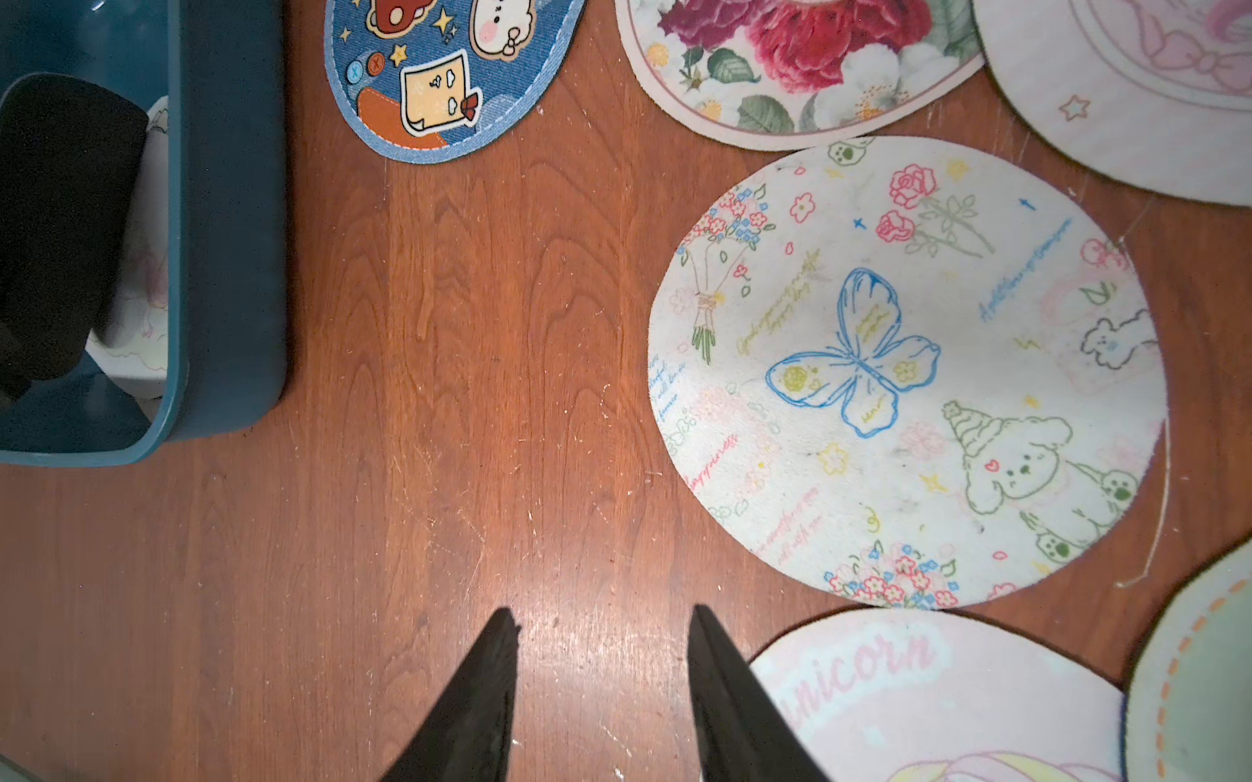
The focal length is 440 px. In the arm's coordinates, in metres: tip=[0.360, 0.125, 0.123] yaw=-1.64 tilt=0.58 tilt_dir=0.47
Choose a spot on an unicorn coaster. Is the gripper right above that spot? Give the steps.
Unicorn coaster: pixel (934, 698)
Where the gripper would land: (686, 510)
Offset right in the image ≈ 0.095 m
Offset up in the image ≈ -0.061 m
Image right, in the arm's axes = (cos(yaw), sin(yaw)) = (cos(-1.64), sin(-1.64)) = (-0.069, -0.998)
Image up, in the arm's axes = (-sin(yaw), cos(yaw)) = (0.998, -0.069)
Move = offset right × image right + offset up × image up = 0.095 × (-0.069, -0.998) + (-0.061) × (0.998, -0.069) = (-0.067, -0.091) m
Goal = tip + move = (0.360, 0.125) + (-0.067, -0.091) = (0.293, 0.034) m
Distance to move = √((-0.067)² + (-0.091)²) = 0.113 m
Lined up (within 0.02 m)? 0.113 ≥ 0.02, so no
